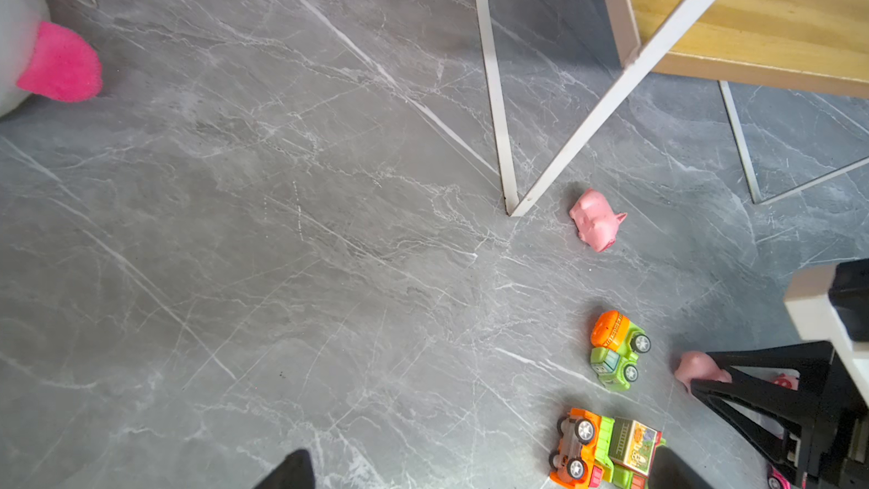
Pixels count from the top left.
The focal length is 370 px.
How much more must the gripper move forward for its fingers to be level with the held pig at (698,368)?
Estimated 0.166 m.
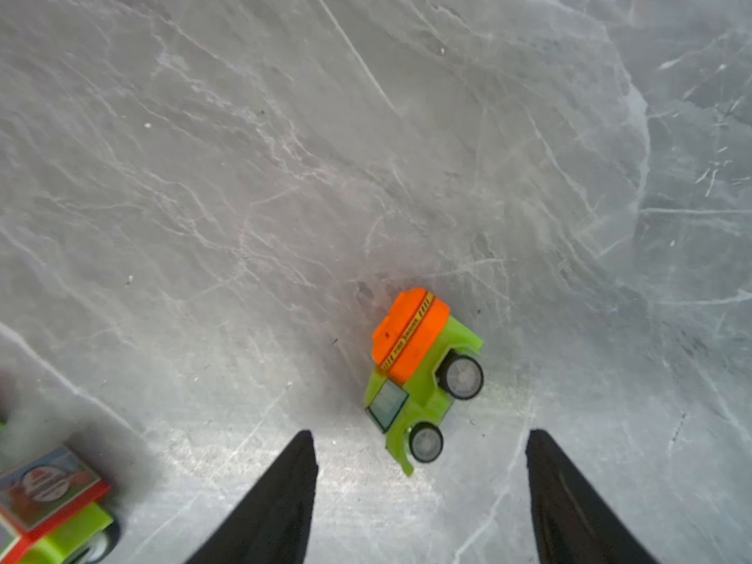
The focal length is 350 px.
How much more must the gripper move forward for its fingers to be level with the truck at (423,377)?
Estimated 0.025 m.
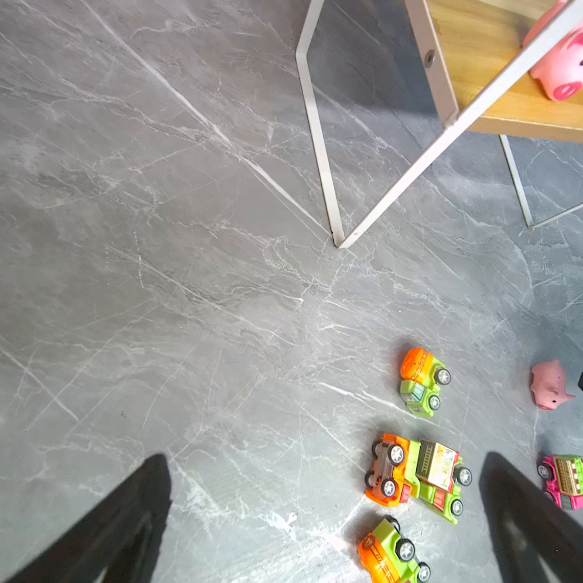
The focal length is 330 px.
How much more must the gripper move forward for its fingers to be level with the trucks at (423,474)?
Estimated 0.108 m.
